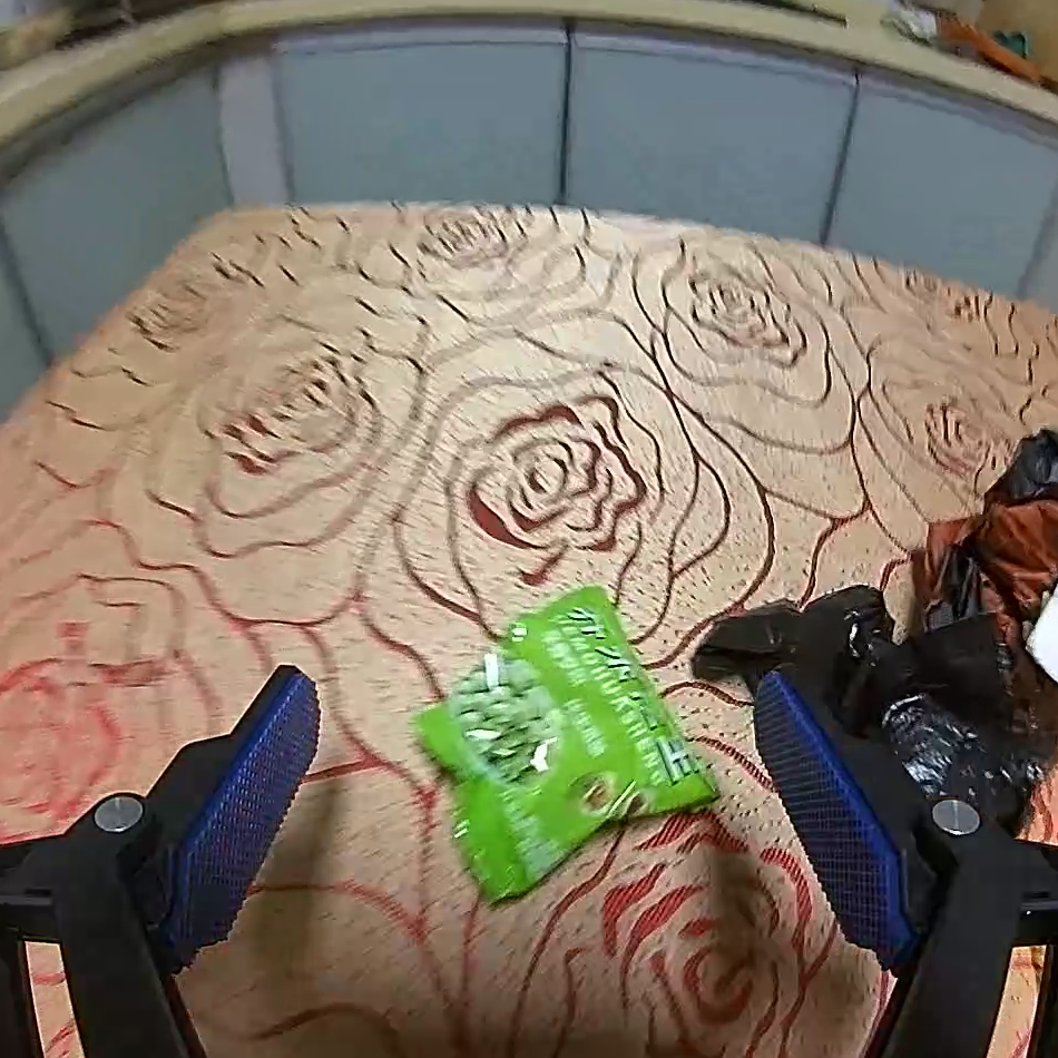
### how wide would u say the crinkly green snack packet seen at (560, 738) is
I need it in mm. Roughly is fine. Leave out the unit.
48

### So how far is the rose-patterned cloth seen at (350, 438) from the crinkly green snack packet seen at (560, 738) (mm)? Roughly is fine. Leave out the unit.
132

